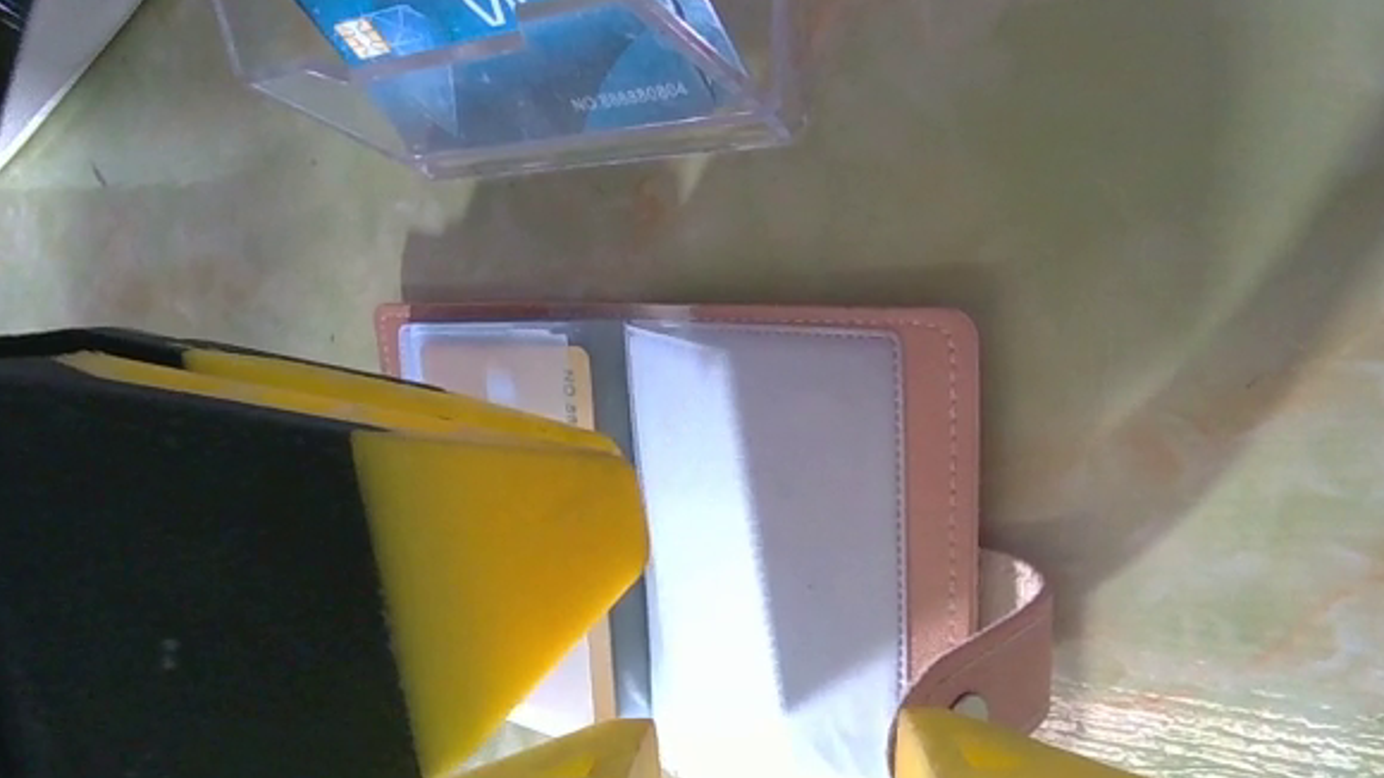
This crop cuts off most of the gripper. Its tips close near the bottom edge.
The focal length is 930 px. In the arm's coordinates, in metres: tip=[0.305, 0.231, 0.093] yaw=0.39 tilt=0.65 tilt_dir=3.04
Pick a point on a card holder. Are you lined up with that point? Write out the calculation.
Card holder: at (798, 442)
Going straight down, the gripper lands at: (1028, 555)
Offset right in the image ≈ -0.040 m
Offset up in the image ≈ 0.016 m
Image right, in the arm's axes = (cos(yaw), sin(yaw)) = (cos(0.39), sin(0.39)) = (0.925, 0.380)
Image up, in the arm's axes = (-sin(yaw), cos(yaw)) = (-0.380, 0.925)
Move = offset right × image right + offset up × image up = -0.040 × (0.925, 0.380) + 0.016 × (-0.380, 0.925) = (-0.043, 0.000) m
New position = tip + move = (0.305, 0.231) + (-0.043, 0.000) = (0.262, 0.231) m
Distance to move = √((-0.043)² + 0.000²) = 0.043 m
Lined up (within 0.02 m)? 0.043 ≥ 0.02, so no
